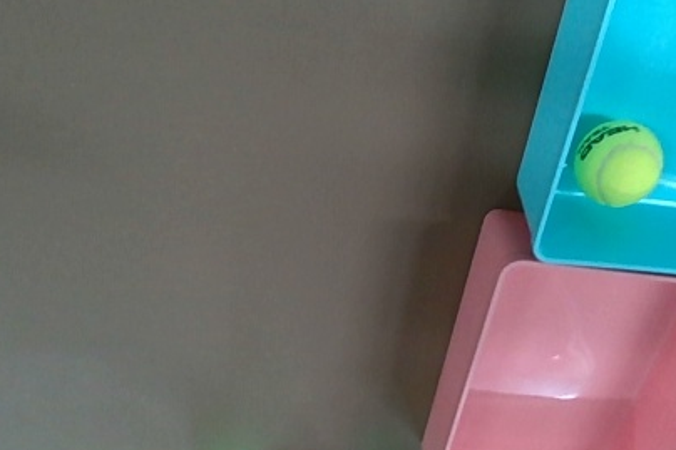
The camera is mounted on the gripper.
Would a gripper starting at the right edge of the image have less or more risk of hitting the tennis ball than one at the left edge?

More

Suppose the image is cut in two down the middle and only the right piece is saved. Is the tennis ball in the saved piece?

Yes

